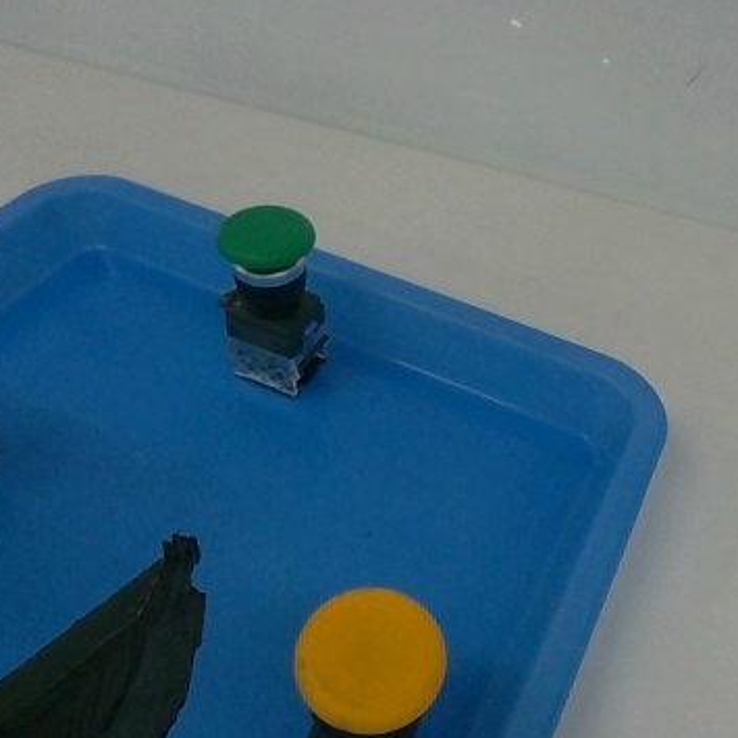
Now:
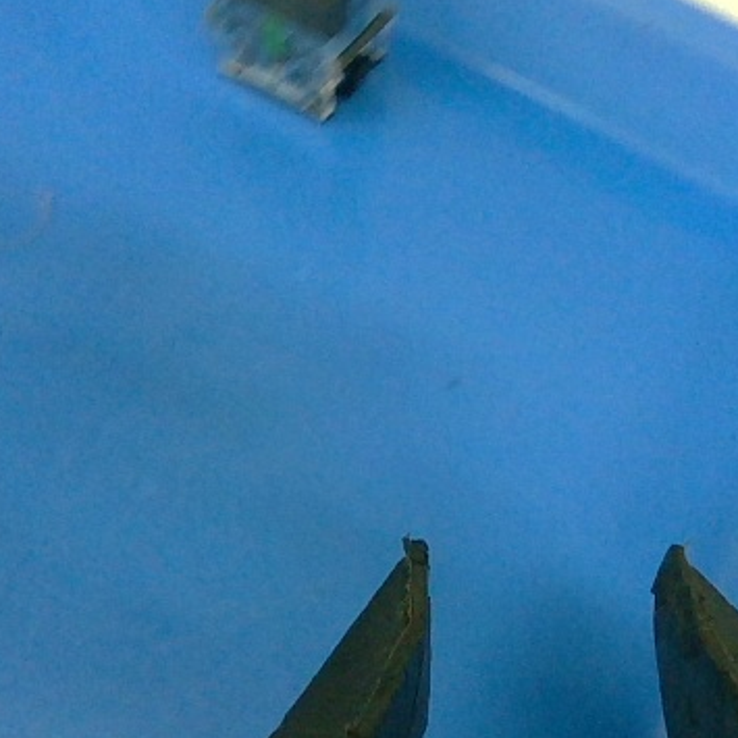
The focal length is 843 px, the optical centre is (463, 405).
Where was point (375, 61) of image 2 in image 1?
[323, 359]
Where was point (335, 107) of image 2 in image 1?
[299, 389]
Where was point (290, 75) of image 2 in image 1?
[272, 375]
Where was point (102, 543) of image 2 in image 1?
hidden
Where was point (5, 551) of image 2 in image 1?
hidden
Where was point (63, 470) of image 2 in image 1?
hidden
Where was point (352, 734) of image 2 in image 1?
on the gripper
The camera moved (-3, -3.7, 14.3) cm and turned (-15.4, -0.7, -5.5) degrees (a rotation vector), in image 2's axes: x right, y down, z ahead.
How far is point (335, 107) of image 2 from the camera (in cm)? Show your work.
Match in image 1: (299, 389)
Lens distortion: small
Without the rotation = (299, 389) rotated by (15.4, 0.7, 5.5) degrees = (316, 140)
Disparity in y = 140 - 107 = 33 px
Pixels from centre = 140 - 405 = -265 px
Depth = (focal length * move down - pixels from centre * move ahead) / disparity = (843 * (-3.7) - (-265) * 14.3) / 33 = (-3119.1 - (-3789.5)) / 33 = 670.4 / 33 = 20.3 cm
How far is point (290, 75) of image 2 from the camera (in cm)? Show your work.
Match in image 1: (272, 375)
Lens distortion: small
Without the rotation = (272, 375) rotated by (15.4, 0.7, 5.5) degrees = (289, 122)
Disparity in y = 122 - 75 = 47 px
Pixels from centre = 122 - 405 = -283 px
Depth = (focal length * move down - pixels from centre * move ahead) / disparity = (843 * (-3.7) - (-283) * 14.3) / 47 = (-3119.1 - (-4046.9)) / 47 = 927.8 / 47 = 19.7 cm
